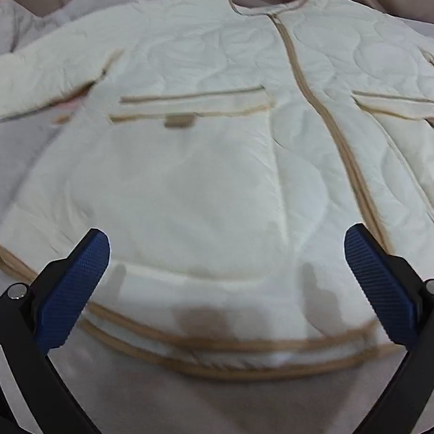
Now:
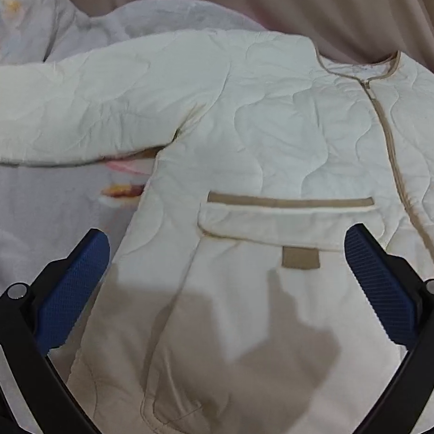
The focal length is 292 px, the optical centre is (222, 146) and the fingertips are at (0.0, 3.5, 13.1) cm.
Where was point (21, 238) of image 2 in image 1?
out of view
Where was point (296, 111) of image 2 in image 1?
[200, 41]
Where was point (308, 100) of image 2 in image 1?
[213, 33]
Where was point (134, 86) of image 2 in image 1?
[74, 51]
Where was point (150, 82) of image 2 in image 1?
[85, 45]
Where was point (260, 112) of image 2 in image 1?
[168, 46]
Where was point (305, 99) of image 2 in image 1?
[211, 33]
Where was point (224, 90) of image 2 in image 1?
[142, 38]
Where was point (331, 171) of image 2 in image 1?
[225, 73]
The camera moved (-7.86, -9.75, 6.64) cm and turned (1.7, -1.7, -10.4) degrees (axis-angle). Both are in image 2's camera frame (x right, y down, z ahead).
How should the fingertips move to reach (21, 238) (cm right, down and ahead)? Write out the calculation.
Match in image 1: out of view, so can't triangulate
Estimated depth ≈ 18.5 cm
Right of the camera ≈ -16.3 cm
Down from the camera ≈ 7.5 cm
Offset = (right, down, depth) − fingertips = (-16.3, 7.5, 18.5) − (0.0, 3.5, 13.1) = (-16.3, 4.0, 5.4) cm
If I closed now, would that point be between the fingertips? no
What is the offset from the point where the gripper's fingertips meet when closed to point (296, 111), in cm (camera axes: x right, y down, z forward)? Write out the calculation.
Match in image 1: (200, 41)
Lens distortion: small
Corrected for the turn = (200, 41) rotated by (-1.7, 1.7, 10.4) degrees = (227, 49)
Disparity in x = 227 − 296 = -69 px
Pixels from centre = 227 − 222 = 5 px
Depth = (focal length × move right − pixels from centre × move ahead) / disparity = (292 × (-7.86) − 5 × 6.64) / (-69) = (-2295.12 − 33.2) / (-69) = -2328.32 / (-69) = 33.7 cm
Right of the camera ≈ 8.8 cm
Down from the camera ≈ -4.1 cm
Offset = (right, down, depth) − fingertips = (8.8, -4.1, 33.7) − (0.0, 3.5, 13.1) = (8.8, -7.6, 20.6) cm
If I closed now, would that point be between the fingertips? no
